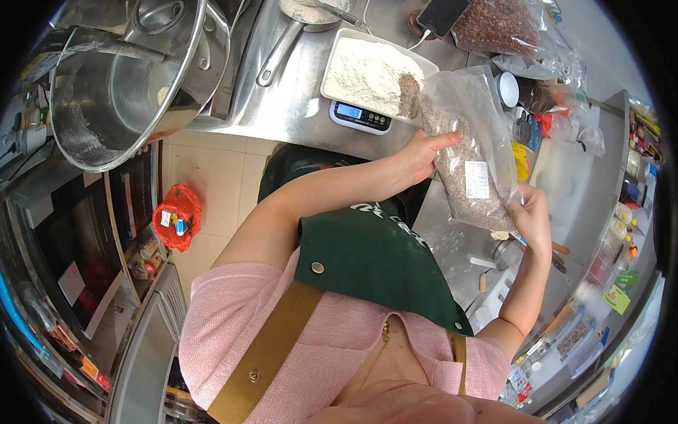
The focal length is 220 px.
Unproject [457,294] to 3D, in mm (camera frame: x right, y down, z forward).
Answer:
(595, 405, 952)

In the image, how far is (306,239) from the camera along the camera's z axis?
0.216 meters

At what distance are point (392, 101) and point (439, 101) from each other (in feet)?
0.300

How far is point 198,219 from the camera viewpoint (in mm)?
1105

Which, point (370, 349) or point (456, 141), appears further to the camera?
point (456, 141)

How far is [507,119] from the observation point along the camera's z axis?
20.47 inches

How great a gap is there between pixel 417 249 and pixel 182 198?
4.137ft

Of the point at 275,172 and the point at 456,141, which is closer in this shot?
the point at 456,141

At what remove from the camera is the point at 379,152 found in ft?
1.758

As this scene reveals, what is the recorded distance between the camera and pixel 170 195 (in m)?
1.020

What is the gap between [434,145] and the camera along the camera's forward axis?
1.011 feet

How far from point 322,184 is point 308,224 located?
101 mm

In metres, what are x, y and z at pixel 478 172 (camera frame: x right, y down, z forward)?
(0.225, -0.065, 0.306)

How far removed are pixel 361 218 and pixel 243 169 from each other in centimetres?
117.5

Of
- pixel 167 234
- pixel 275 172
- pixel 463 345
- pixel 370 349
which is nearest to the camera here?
pixel 370 349

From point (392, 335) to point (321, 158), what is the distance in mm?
441

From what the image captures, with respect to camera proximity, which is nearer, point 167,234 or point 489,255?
point 489,255

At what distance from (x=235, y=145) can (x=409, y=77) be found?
1114 mm

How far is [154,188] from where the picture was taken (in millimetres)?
1021

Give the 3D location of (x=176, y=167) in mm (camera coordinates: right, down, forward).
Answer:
(-1023, -292, 1127)

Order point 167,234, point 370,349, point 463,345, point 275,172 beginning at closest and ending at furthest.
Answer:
point 370,349, point 463,345, point 275,172, point 167,234

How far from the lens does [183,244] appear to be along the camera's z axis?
44.33 inches

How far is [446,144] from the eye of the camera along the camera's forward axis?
307 mm
